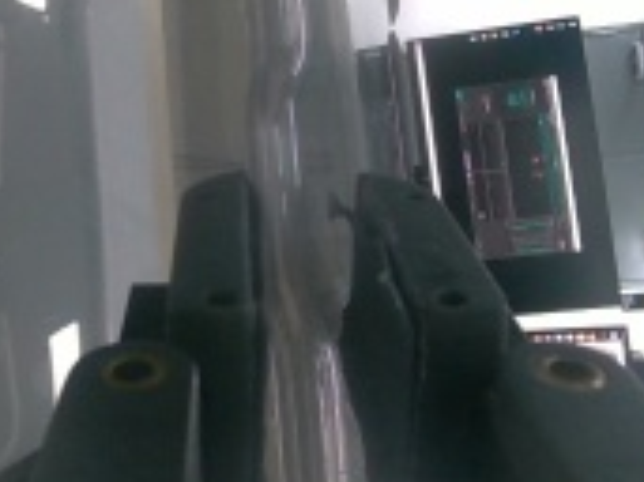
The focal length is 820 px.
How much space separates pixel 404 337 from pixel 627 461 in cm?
2.3

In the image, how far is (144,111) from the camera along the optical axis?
0.348 meters

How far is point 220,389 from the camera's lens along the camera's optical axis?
0.254 ft

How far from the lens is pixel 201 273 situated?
82 millimetres

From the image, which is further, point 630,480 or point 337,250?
point 337,250

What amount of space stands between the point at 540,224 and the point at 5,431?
5.278 feet

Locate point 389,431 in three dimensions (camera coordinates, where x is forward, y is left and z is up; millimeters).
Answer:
(84, -6, -19)

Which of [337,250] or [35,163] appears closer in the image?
[337,250]

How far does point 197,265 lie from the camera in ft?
0.271

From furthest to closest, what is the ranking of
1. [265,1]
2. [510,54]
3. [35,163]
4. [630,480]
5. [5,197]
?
[510,54] → [35,163] → [5,197] → [265,1] → [630,480]

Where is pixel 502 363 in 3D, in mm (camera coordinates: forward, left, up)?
(77, -16, -11)

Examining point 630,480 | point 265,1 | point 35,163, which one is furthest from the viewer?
point 35,163

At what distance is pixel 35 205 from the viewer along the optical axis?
9.61 inches

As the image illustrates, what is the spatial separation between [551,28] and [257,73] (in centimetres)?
177.0

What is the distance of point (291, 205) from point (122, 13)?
0.261 m

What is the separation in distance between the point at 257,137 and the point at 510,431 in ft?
0.145

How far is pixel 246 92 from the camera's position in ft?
0.316

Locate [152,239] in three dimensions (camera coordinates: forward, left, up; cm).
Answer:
(34.3, 7.3, 0.1)

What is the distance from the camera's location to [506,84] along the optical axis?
1757mm

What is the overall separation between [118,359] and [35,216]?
0.186 meters

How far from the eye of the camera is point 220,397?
0.078 m

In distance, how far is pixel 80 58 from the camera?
0.286 m
